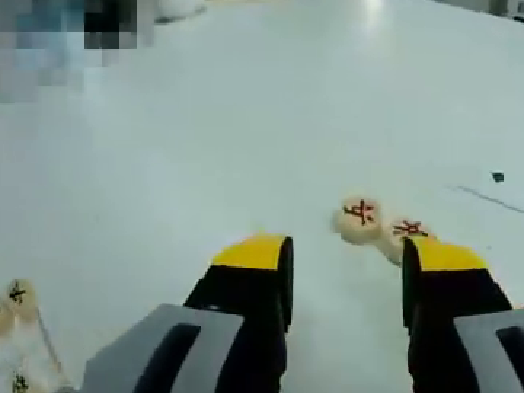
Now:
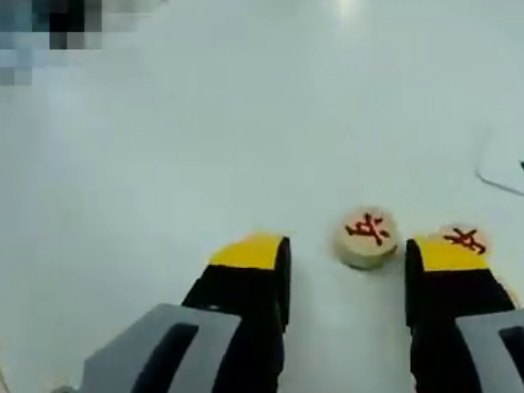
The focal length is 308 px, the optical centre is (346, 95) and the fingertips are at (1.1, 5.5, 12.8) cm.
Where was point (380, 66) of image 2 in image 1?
[387, 86]
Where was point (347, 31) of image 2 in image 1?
[366, 52]
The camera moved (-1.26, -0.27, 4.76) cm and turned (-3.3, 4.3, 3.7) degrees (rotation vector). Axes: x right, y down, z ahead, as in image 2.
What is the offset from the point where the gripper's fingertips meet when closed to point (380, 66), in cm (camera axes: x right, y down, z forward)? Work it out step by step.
Match in image 1: (387, 86)
Lens distortion: small
Corrected for the turn = (387, 86) rotated by (3.3, -4.3, -3.7) degrees = (363, 66)
Parallax in x = 363 - 380 = -17 px
Pixels from centre = 363 - 346 = 17 px
Depth = (focal length * move right - pixels from centre * move ahead) / parallax = (308 * (-1.26) - 17 * 4.76) / (-17) = (-388.08 - 80.92) / (-17) = -469 / (-17) = 27.6 cm
Right of the camera = (x - centre x) * depth / focal length = (380 - 346) * 27.6 / 308 = 3.0 cm
Down from the camera = (y - centre y) * depth / focal length = (66 - 95) * 27.6 / 308 = -2.6 cm
From the fingertips = (right, down, depth) - fingertips = (3.0, -2.6, 27.6) - (1.1, 5.5, 12.8) = (1.9, -8.1, 14.8) cm
Between the fingers? no
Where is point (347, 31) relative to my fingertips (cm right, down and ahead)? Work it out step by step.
Match in image 1: (366, 52)
Lens distortion: small
Corrected for the turn = (366, 52) rotated by (3.3, -4.3, -3.7) degrees = (340, 33)
Parallax in x = 340 - 347 = -7 px, too small to triangulate
Estimated depth ~ 34.5 cm
Right of the camera ~ 0.0 cm
Down from the camera ~ -7.3 cm
From the fingertips = (right, down, depth) - fingertips = (0.0, -7.3, 34.5) - (1.1, 5.5, 12.8) = (-1.1, -12.8, 21.7) cm
Between the fingers? no
